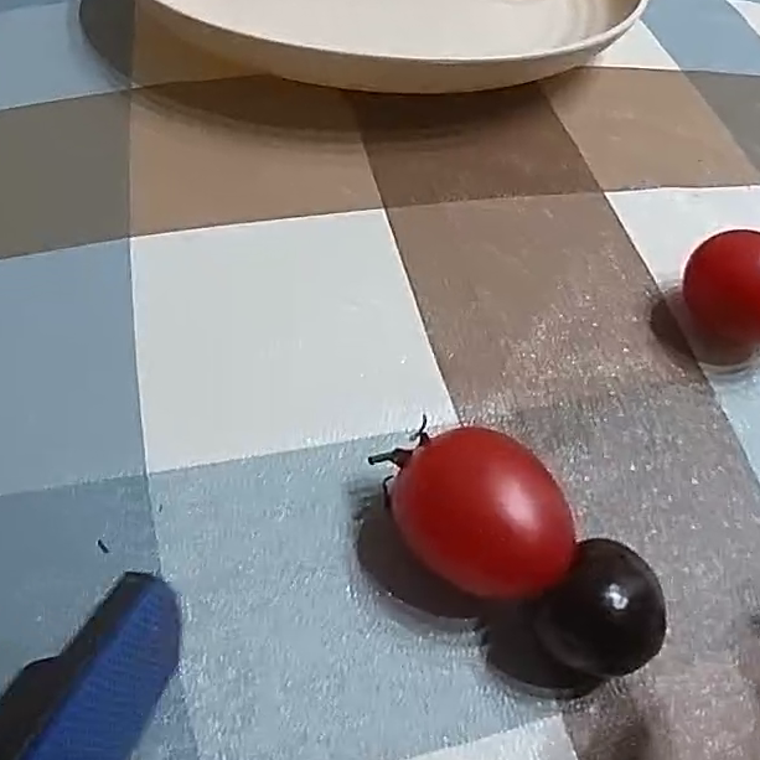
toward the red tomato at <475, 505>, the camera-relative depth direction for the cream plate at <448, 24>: closer
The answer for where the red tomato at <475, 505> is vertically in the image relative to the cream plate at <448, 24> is down.
